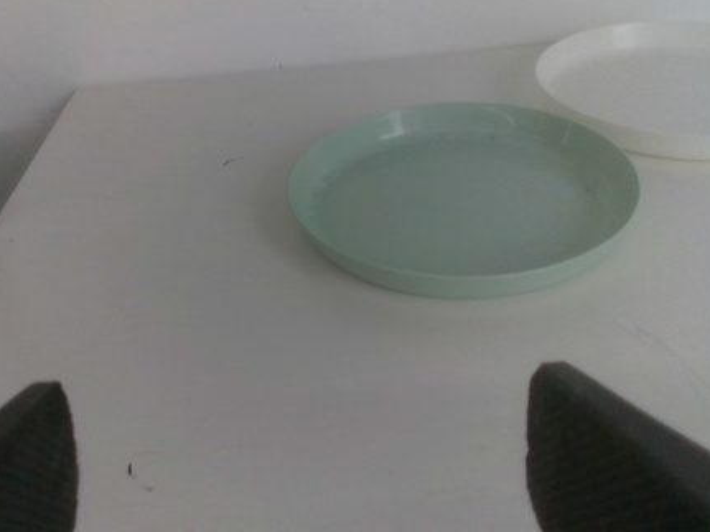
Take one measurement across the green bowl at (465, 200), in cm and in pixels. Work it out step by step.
Real size ≈ 18.7 cm
Edge pixels: (290, 200), (636, 200)
Size in pixels = 636 - 290 = 346 px
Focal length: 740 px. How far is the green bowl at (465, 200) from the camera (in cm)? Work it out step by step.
Depth = focal length · real size / size in pixels = 740 · 18.7 / 346 = 40.0 cm
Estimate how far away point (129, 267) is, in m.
0.422
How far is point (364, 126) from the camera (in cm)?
49.6
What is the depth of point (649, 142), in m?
0.454
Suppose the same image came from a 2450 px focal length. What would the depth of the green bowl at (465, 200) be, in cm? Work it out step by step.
Depth = focal length · real size / size in pixels = 2450 · 18.7 / 346 = 132.4 cm
